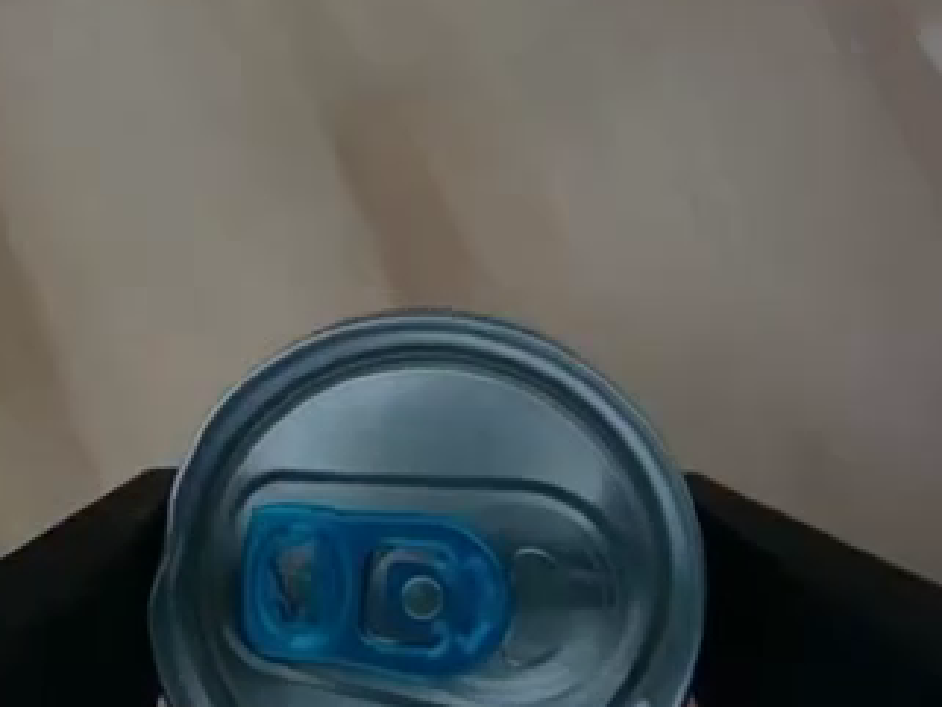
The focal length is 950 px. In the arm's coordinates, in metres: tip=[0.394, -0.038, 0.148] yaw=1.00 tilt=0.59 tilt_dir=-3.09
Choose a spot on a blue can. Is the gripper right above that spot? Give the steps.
Blue can: at (424, 588)
Going straight down, the gripper lands at: (428, 521)
Offset right in the picture ≈ 0.006 m
Offset up in the picture ≈ -0.004 m
Picture right, in the arm's axes = (cos(yaw), sin(yaw)) = (cos(1.00), sin(1.00)) = (0.540, 0.841)
Picture up, in the arm's axes = (-sin(yaw), cos(yaw)) = (-0.841, 0.540)
Move = offset right × picture right + offset up × picture up = 0.006 × (0.540, 0.841) + (-0.004) × (-0.841, 0.540) = (0.007, 0.003) m
Target = tip + move = (0.394, -0.038) + (0.007, 0.003) = (0.401, -0.035) m
Length of the move = √(0.007² + 0.003²) = 0.008 m
Lined up (within 0.02 m)? 0.008 < 0.02, so yes
